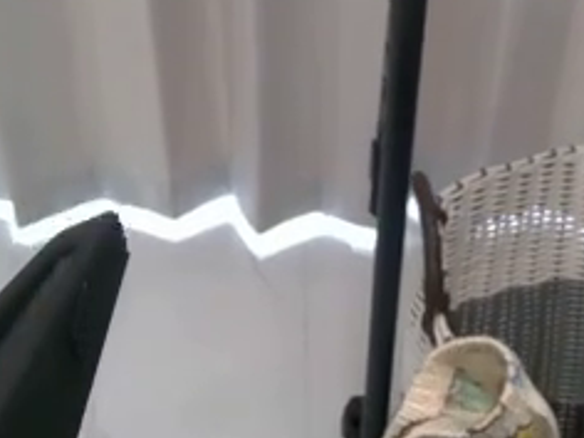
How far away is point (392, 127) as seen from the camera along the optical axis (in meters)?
0.64

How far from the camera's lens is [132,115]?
4.013 ft

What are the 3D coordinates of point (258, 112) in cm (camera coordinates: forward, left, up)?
(119.5, 4.6, 15.5)

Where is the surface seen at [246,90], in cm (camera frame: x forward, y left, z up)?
(118.8, 6.4, 18.6)

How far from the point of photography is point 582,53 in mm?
1154

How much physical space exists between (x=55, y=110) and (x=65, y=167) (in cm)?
9.5

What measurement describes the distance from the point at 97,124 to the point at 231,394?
1.493 ft

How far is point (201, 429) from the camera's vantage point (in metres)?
1.06

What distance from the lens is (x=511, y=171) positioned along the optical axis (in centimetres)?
74.9

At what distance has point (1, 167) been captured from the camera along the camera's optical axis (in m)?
1.28

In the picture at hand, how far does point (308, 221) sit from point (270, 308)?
0.16 meters

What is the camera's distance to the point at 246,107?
3.943 ft

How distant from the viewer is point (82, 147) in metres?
1.27

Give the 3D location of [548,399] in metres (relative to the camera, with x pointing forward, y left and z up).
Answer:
(0.900, -0.297, -0.209)

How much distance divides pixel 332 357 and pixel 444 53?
0.47 m

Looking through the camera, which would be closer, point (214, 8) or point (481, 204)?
point (481, 204)

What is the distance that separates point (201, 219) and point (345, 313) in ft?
0.92

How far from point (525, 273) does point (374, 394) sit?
8.06 inches

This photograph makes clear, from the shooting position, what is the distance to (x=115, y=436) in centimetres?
104.9

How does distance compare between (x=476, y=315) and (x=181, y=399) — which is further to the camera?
(x=181, y=399)
